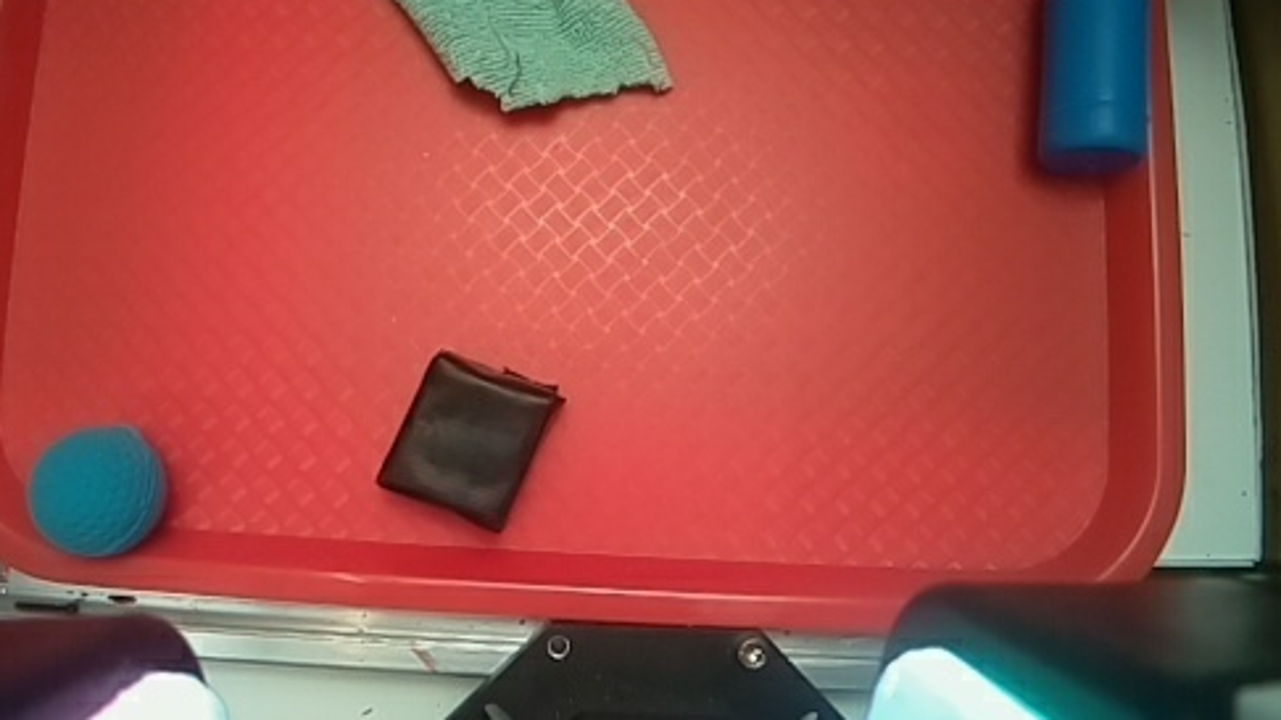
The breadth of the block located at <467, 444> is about 4 cm.
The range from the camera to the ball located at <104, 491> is 27 cm.
